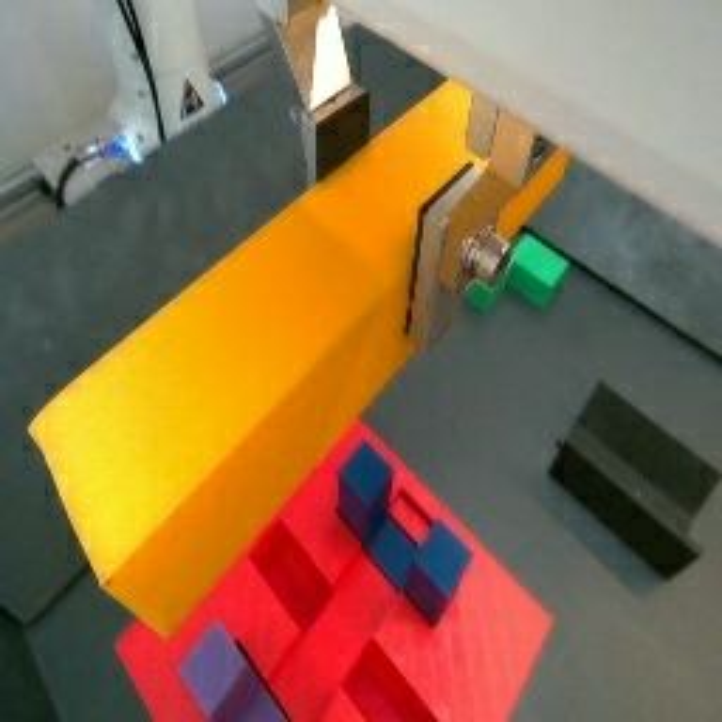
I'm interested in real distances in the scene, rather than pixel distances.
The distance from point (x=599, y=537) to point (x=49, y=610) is 499 mm.
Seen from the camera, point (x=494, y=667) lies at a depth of 313 mm.
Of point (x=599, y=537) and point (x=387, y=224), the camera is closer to point (x=387, y=224).
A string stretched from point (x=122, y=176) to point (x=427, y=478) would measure 362 mm.
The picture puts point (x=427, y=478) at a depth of 440 mm.
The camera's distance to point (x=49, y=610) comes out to 382 mm.
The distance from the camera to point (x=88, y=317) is 393 mm.
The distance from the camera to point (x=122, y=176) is 408 mm.
